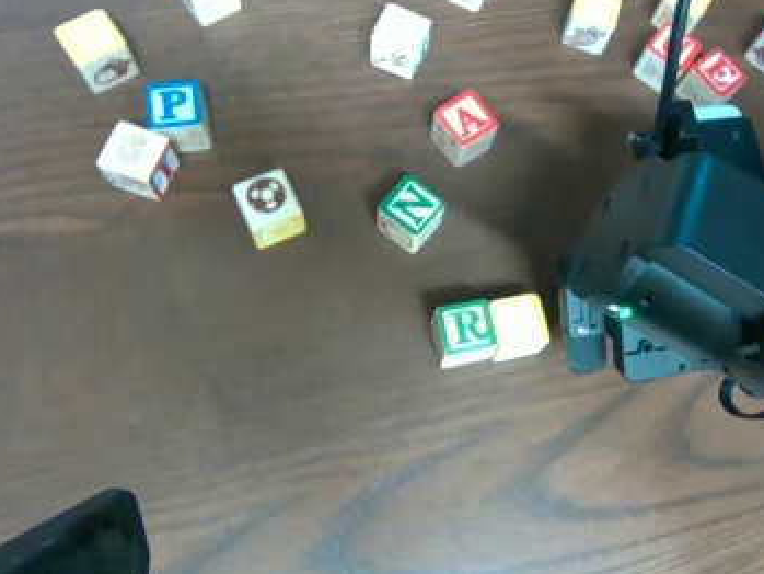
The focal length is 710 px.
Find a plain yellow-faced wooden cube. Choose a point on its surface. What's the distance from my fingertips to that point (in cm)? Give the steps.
Where the fingertips would meet: at (477, 533), depth ≈ 9.5 cm
Plain yellow-faced wooden cube: at (522, 327), depth ≈ 40.0 cm
Forward = object depth - fingertip depth = 40.0 - 9.5 = 30.5 cm
Right of the fingertips ≈ 2.2 cm
Down from the fingertips ≈ -0.8 cm
Total distance = sqrt(forward^2 + right^2 + down^2) = sqrt(30.5^2 + 2.2^2 + (-0.8)^2) = 30.6 cm
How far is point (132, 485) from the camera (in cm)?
36.9
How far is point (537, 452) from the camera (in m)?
0.411
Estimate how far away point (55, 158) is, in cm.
41.1
